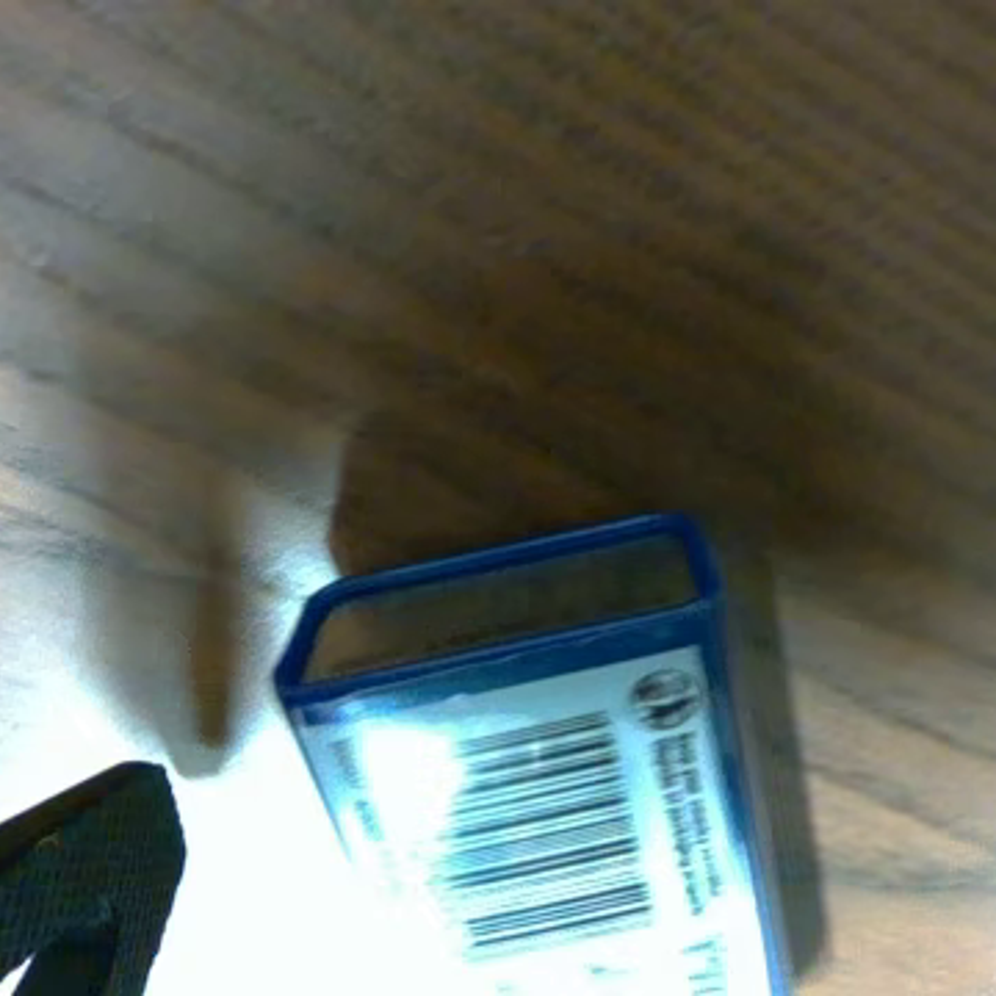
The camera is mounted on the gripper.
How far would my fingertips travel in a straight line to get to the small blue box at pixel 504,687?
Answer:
2.8 centimetres
